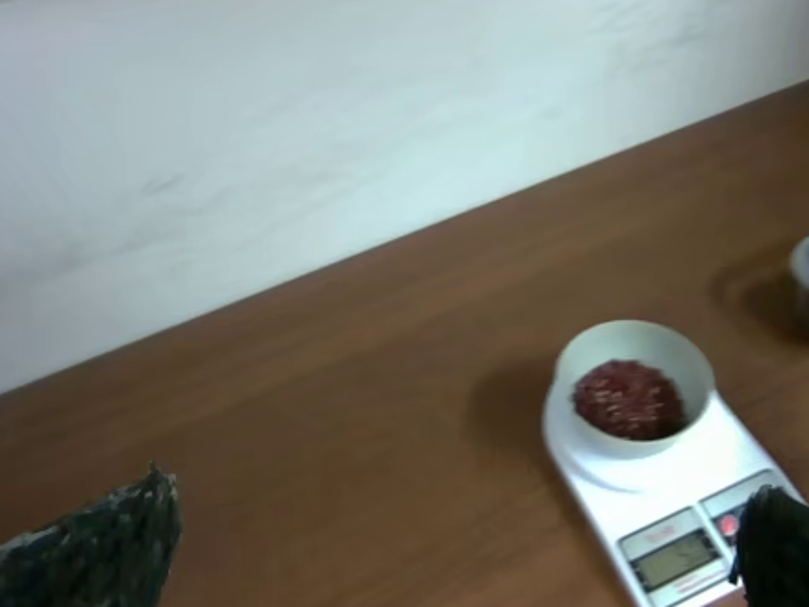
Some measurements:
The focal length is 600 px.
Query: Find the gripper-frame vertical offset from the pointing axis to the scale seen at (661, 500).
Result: Down 27.4 cm
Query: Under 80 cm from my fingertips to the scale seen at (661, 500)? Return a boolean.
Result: True
